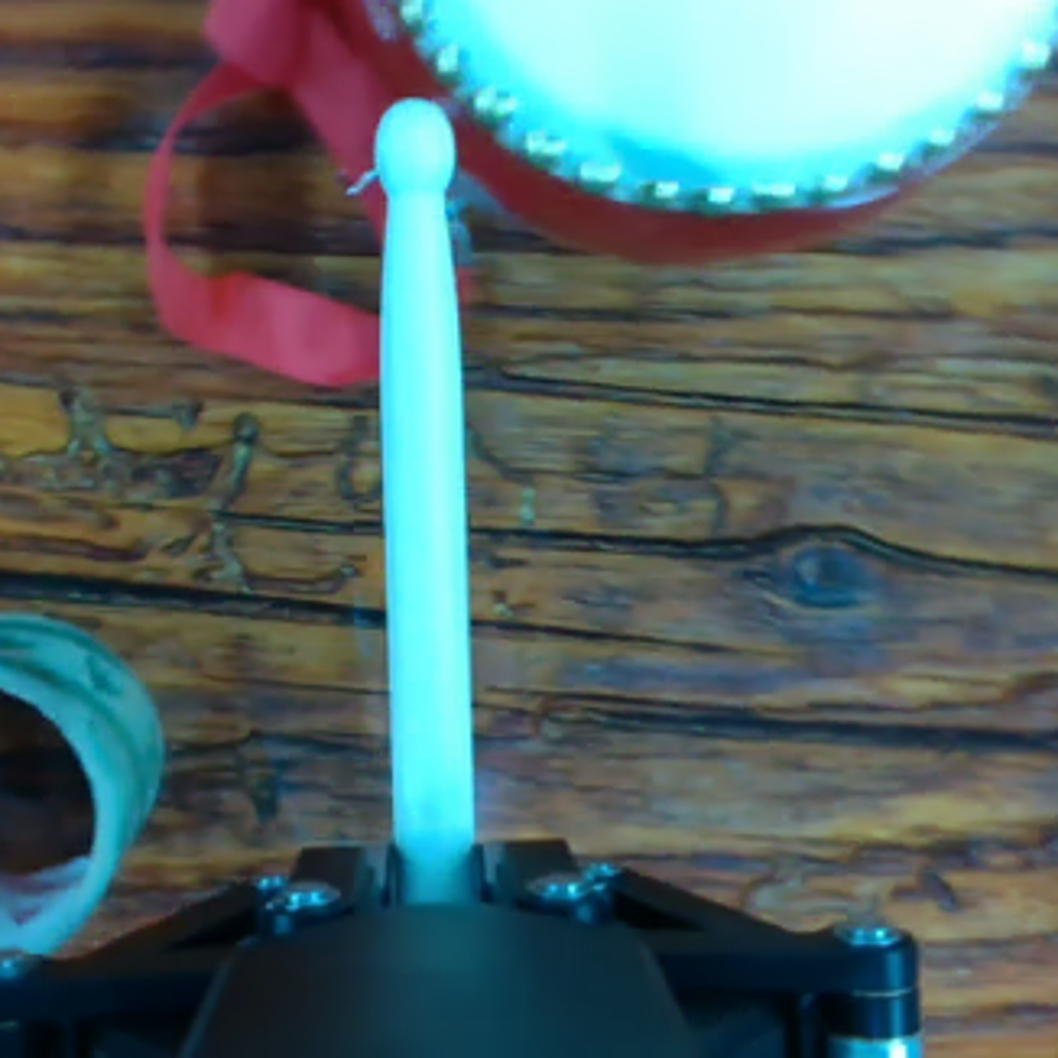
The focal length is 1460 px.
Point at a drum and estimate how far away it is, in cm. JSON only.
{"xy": [715, 56], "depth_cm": 31.0}
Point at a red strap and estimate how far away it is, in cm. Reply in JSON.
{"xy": [248, 316], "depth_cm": 41.8}
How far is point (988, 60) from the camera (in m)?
0.313
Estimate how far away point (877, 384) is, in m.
0.433
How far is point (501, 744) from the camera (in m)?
0.446
